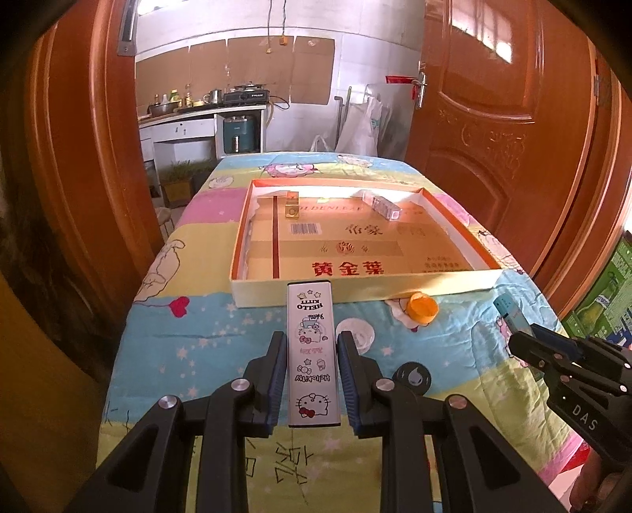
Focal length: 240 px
How far away from the viewer does the white Hello Kitty lighter near (313, 353) sit (centimetres)? About 11.4 cm
Hey, which is nearer the camera, the spot at (344, 267) or the shallow tray near (355, 290)? The shallow tray near (355, 290)
From the viewpoint of this shot, is the spot at (164, 193) under 100 cm away? No
What's the camera depth reading for the spot at (487, 157) (centimetres)? About 55.6 cm
Tell me: the spot at (458, 187) or the spot at (176, 138), which is nearer the camera? The spot at (458, 187)
The spot at (277, 123) — depth (centimetres)? About 172.2 cm
distance from camera to the spot at (313, 186) (centimetres)? About 36.8 cm
